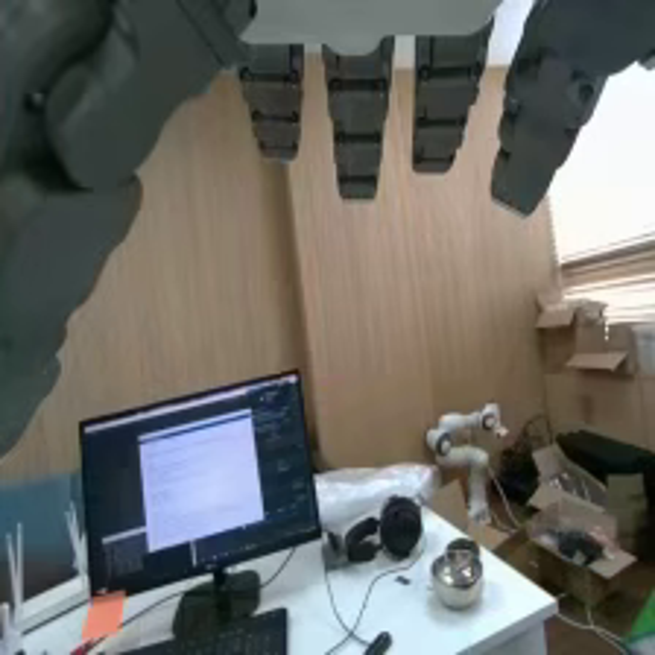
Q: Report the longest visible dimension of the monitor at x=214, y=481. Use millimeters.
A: around 532 millimeters
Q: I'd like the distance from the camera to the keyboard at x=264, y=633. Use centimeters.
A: around 83.1 centimeters
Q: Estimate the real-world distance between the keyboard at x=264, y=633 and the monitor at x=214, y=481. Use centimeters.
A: around 28.5 centimeters
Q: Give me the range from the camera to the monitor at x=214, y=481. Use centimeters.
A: around 97.5 centimeters
